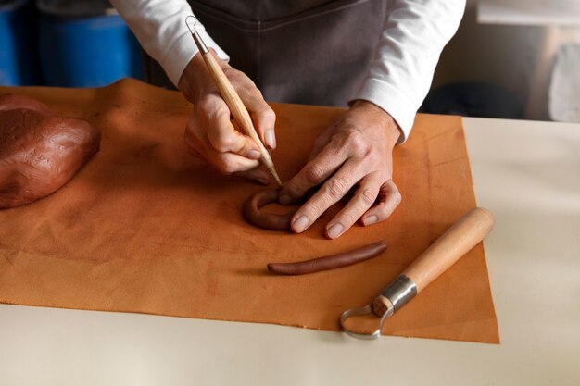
Edge to edge, how wide is the wet clay piece at (329,261)? I need it in cm. Answer: From the image, the width of the wet clay piece at (329,261) is estimated at 1.2 cm.
Hey, how wide's the wooden pottery tool at (232,96)? I need it in cm. Answer: The wooden pottery tool at (232,96) is approximately 1.3 cm in width.
Whats the length of the wet clay piece at (329,261)
I need it in cm. Answer: Taking its longest dimension, the wet clay piece at (329,261) measures about 10.3 cm.
